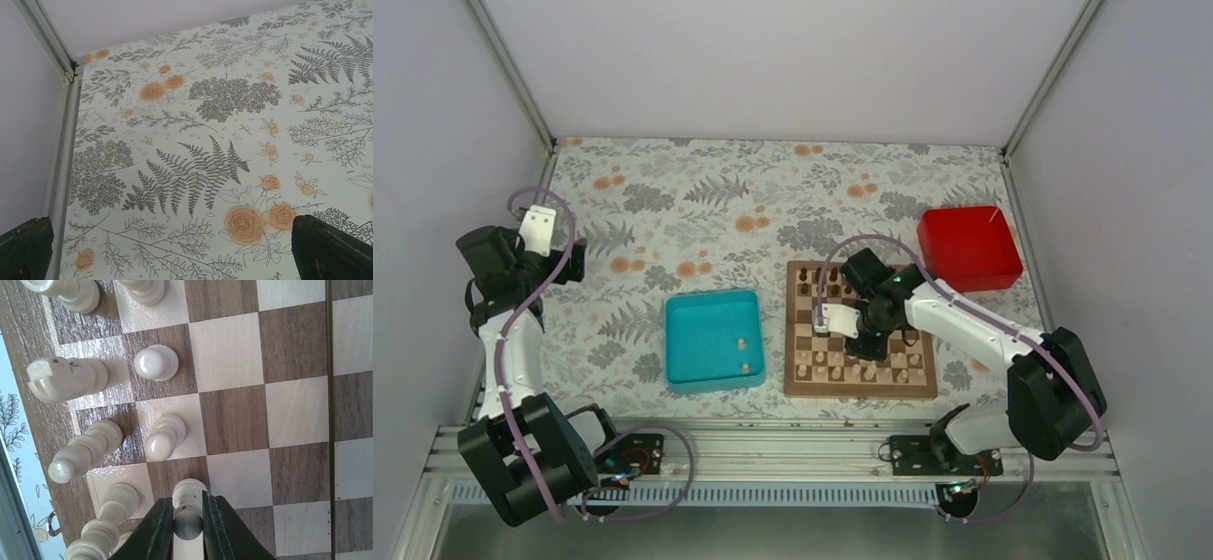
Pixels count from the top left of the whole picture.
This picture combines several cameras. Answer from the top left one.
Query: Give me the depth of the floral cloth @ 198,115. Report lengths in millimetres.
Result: 363mm
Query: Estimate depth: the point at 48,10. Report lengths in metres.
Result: 0.425m
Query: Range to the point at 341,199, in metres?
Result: 0.277m
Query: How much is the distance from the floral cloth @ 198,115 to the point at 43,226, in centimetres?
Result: 29.2cm
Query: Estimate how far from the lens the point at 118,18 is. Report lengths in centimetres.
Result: 46.0cm
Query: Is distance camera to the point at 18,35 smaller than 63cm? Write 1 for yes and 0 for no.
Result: 1
